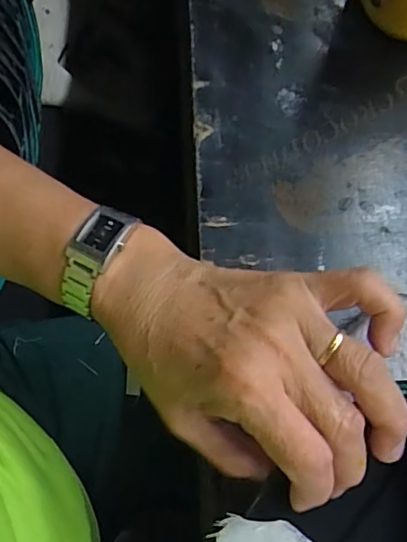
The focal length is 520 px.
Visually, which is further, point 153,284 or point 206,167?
point 206,167

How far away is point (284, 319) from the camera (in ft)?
0.705

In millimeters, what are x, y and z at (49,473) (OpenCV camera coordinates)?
(-104, 138, 325)

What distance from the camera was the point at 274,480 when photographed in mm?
237

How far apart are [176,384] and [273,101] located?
0.765 feet

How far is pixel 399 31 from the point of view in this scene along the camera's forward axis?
0.383 m

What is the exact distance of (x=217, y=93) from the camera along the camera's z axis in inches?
15.02

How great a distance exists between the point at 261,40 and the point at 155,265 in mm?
223

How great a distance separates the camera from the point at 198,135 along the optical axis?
0.366m

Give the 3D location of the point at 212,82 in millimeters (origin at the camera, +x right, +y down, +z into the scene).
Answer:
(3, -124, 384)

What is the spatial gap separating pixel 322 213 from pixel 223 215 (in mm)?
63

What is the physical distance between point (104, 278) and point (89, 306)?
0.71 inches

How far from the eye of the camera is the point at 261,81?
15.19 inches

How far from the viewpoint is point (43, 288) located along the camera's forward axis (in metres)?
0.270

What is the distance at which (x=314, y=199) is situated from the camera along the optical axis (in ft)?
1.158

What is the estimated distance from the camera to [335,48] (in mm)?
400

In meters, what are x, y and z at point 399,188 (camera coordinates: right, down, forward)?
(0.123, -0.048, 0.360)

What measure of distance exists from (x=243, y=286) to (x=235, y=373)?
0.149 feet

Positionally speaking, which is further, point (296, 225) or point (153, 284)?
point (296, 225)

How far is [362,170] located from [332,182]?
2.2cm
